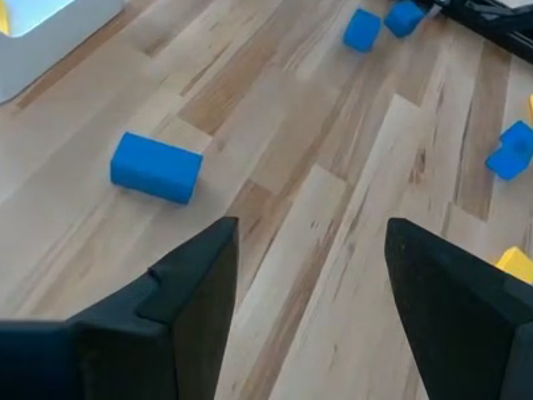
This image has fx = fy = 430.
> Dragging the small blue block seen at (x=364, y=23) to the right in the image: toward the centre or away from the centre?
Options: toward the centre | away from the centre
away from the centre
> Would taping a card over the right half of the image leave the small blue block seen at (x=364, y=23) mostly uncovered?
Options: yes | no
no
